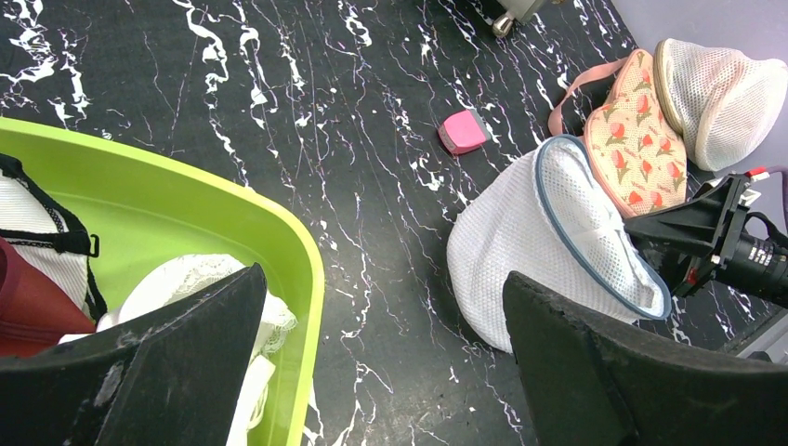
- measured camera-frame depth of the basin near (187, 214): 11.8 inches.
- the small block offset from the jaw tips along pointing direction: 11.3 inches.
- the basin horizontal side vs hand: Left.
